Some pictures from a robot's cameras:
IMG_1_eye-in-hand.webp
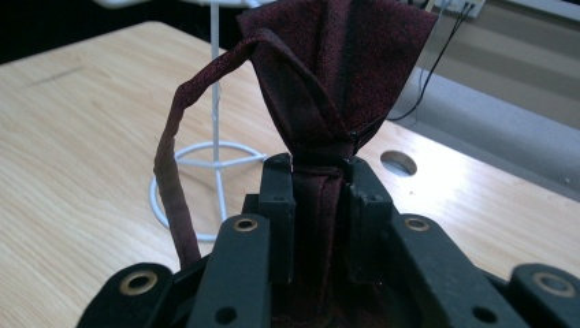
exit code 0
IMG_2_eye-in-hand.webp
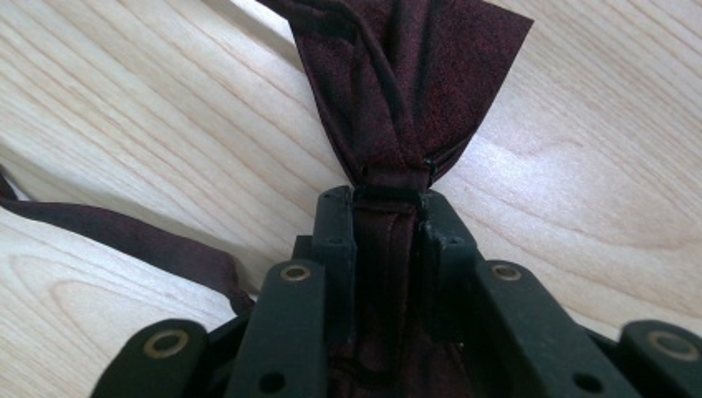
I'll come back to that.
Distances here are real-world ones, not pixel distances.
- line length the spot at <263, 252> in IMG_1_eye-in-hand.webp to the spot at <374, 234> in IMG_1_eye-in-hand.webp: 31 mm
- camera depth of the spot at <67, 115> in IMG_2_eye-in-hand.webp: 110 mm
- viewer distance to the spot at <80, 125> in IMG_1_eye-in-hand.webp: 365 mm
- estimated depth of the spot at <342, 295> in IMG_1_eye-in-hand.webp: 89 mm
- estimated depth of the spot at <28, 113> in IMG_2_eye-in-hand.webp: 110 mm
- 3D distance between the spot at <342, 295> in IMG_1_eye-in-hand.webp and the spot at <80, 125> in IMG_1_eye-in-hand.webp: 399 mm
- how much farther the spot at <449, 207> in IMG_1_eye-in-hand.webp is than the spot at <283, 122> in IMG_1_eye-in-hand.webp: 260 mm
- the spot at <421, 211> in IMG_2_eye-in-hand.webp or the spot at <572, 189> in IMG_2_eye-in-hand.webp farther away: The spot at <572, 189> in IMG_2_eye-in-hand.webp
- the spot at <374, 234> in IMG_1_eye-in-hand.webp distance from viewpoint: 76 mm
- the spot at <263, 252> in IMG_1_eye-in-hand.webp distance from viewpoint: 60 mm
